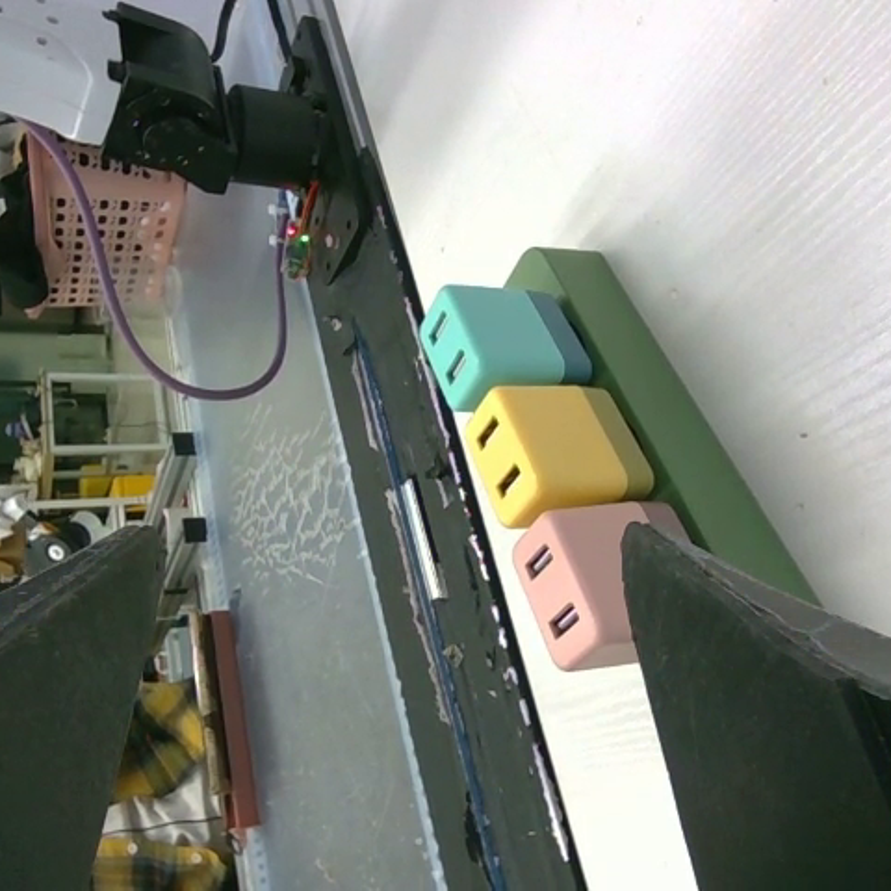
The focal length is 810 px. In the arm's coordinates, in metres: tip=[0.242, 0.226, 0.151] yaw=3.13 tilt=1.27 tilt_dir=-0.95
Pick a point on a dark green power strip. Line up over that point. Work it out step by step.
Dark green power strip: pixel (678, 439)
Where the gripper would land: (862, 507)
Error right in the image ~ -0.049 m
Error up in the image ~ 0.018 m
Image right, in the arm's axes = (cos(yaw), sin(yaw)) = (cos(3.13), sin(3.13)) = (-1.000, 0.012)
Image up, in the arm's axes = (-sin(yaw), cos(yaw)) = (-0.012, -1.000)
Move = error right * image right + error up * image up = -0.049 * (-1.000, 0.012) + 0.018 * (-0.012, -1.000) = (0.049, -0.019) m
Target = tip + move = (0.242, 0.226) + (0.049, -0.019) = (0.291, 0.207) m
Length of the move = sqrt(0.049**2 + (-0.019)**2) = 0.053 m
Lined up before moving (within 0.02 m)? 0.053 >= 0.02, so no
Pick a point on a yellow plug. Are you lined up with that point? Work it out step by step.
Yellow plug: pixel (550, 455)
Where the gripper would land: (862, 507)
Error right in the image ~ -0.049 m
Error up in the image ~ 0.013 m
Image right, in the arm's axes = (cos(yaw), sin(yaw)) = (cos(3.13), sin(3.13)) = (-1.000, 0.012)
Image up, in the arm's axes = (-sin(yaw), cos(yaw)) = (-0.012, -1.000)
Move = error right * image right + error up * image up = -0.049 * (-1.000, 0.012) + 0.013 * (-0.012, -1.000) = (0.049, -0.014) m
Target = tip + move = (0.242, 0.226) + (0.049, -0.014) = (0.291, 0.212) m
Length of the move = sqrt(0.049**2 + (-0.014)**2) = 0.051 m
Lined up (within 0.02 m)? 0.051 >= 0.02, so no
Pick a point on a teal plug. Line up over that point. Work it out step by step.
Teal plug: pixel (494, 344)
Where the gripper would land: (862, 507)
Error right in the image ~ -0.076 m
Error up in the image ~ 0.048 m
Image right, in the arm's axes = (cos(yaw), sin(yaw)) = (cos(3.13), sin(3.13)) = (-1.000, 0.012)
Image up, in the arm's axes = (-sin(yaw), cos(yaw)) = (-0.012, -1.000)
Move = error right * image right + error up * image up = -0.076 * (-1.000, 0.012) + 0.048 * (-0.012, -1.000) = (0.075, -0.049) m
Target = tip + move = (0.242, 0.226) + (0.075, -0.049) = (0.317, 0.177) m
Length of the move = sqrt(0.075**2 + (-0.049)**2) = 0.090 m
Lined up before moving (within 0.02 m)? 0.090 >= 0.02, so no
